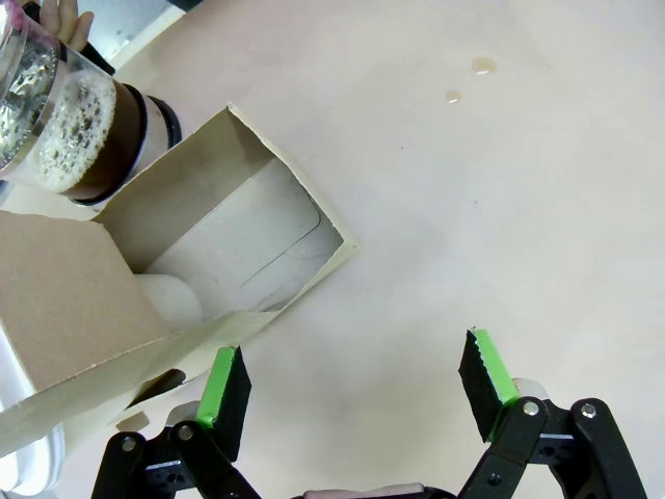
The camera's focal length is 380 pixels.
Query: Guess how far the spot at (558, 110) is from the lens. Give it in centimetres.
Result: 22.4 centimeters
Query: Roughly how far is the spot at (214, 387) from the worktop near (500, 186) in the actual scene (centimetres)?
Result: 20.9 centimeters
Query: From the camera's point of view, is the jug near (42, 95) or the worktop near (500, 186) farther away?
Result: The worktop
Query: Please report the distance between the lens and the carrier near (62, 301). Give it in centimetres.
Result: 10.8 centimeters
